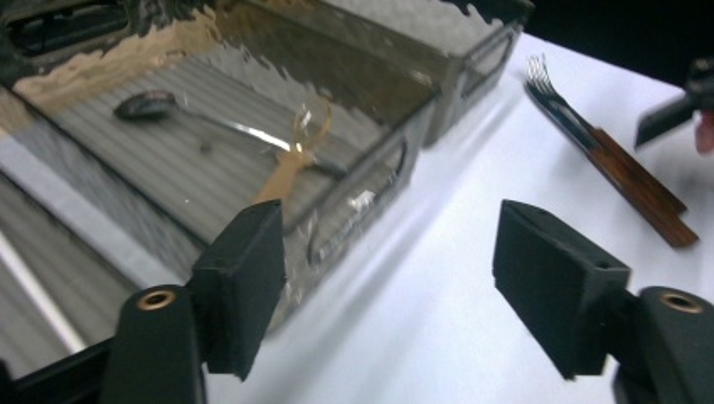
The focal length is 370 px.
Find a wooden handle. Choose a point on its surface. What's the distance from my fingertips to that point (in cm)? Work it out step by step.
Where the fingertips would meet: at (388, 226), depth ≈ 11.4 cm
Wooden handle: at (650, 197), depth ≈ 27.0 cm
Forward = object depth - fingertip depth = 27.0 - 11.4 = 15.6 cm
Right of the fingertips ≈ 20.9 cm
Down from the fingertips ≈ -1.1 cm
Straight-line distance = sqrt(forward^2 + right^2 + down^2) = sqrt(15.6^2 + 20.9^2 + (-1.1)^2) = 26.1 cm
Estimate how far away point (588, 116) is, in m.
0.346
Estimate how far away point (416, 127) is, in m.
0.202
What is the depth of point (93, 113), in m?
0.271
